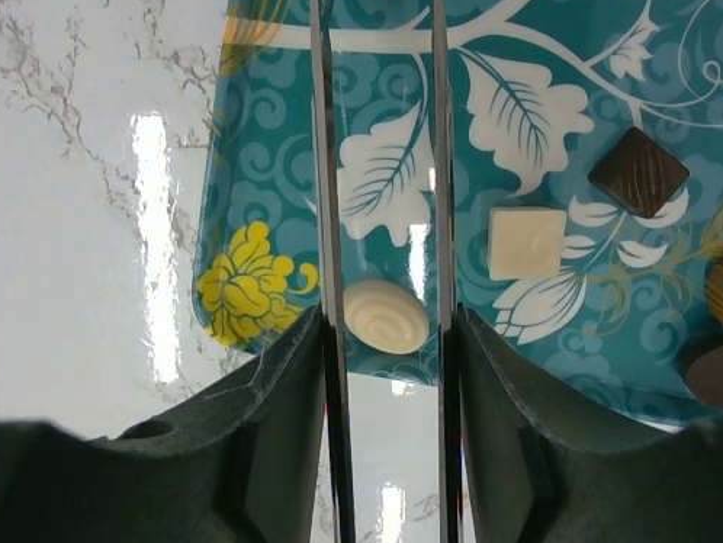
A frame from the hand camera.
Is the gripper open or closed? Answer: Open
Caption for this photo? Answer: Gripper above a patterned tray of sweets
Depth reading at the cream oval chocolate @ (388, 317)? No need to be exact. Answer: 227 mm
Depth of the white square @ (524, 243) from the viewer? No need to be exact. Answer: 208 mm
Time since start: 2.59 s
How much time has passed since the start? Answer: 2.59 s have passed since the start.
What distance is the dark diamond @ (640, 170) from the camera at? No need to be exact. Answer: 203 mm
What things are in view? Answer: A gripper, a teal patterned tray, several chocolate-like pieces in cream and brown, and a white marbled surface are in view.
